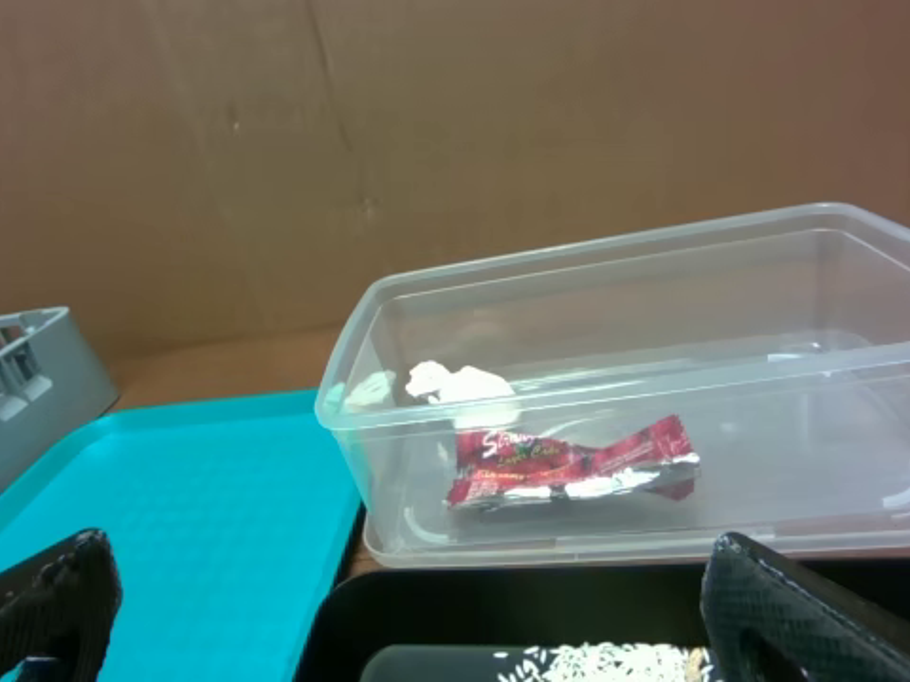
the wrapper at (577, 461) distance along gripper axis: 187 mm
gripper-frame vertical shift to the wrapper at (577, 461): down by 115 mm
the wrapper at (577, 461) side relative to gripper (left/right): right
